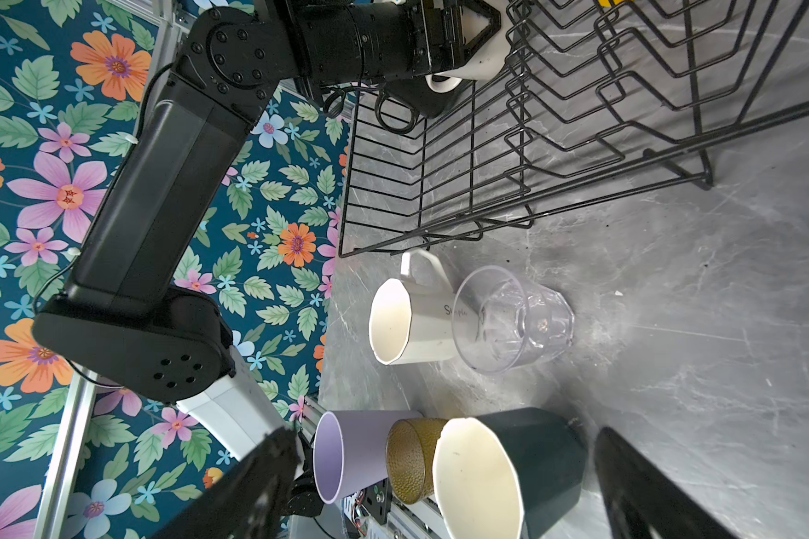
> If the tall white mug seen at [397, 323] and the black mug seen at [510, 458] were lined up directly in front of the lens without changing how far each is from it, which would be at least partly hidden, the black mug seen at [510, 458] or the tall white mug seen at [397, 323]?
the tall white mug
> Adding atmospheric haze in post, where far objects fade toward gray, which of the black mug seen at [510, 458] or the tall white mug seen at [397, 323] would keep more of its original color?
the black mug
